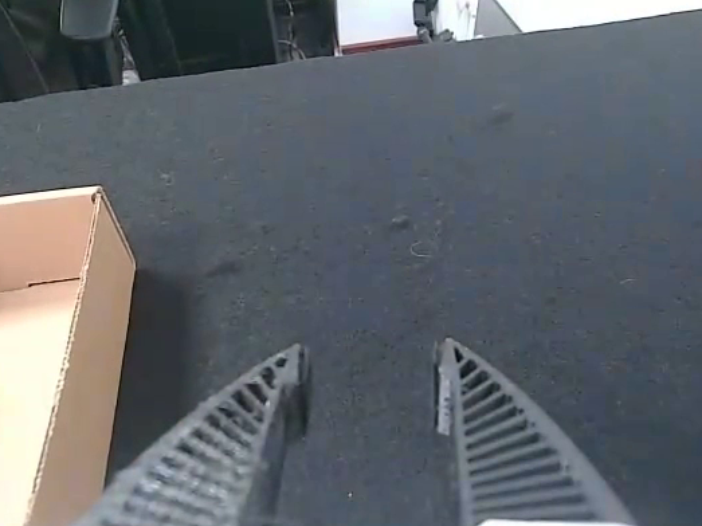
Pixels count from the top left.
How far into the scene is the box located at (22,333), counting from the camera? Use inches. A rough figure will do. 13
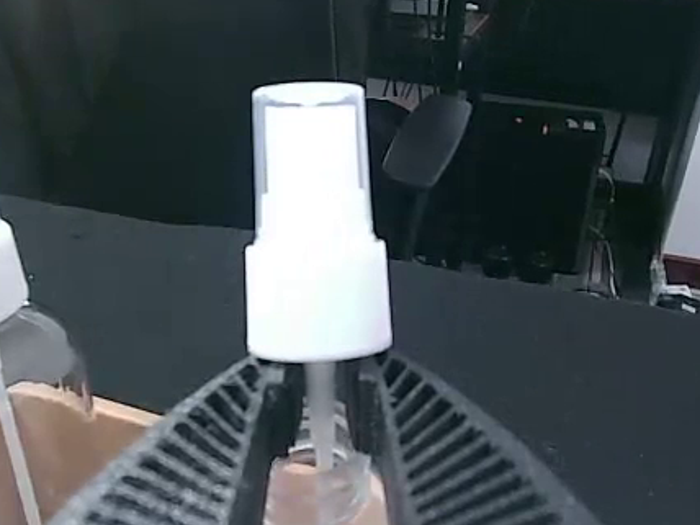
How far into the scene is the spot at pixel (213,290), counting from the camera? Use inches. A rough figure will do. 13
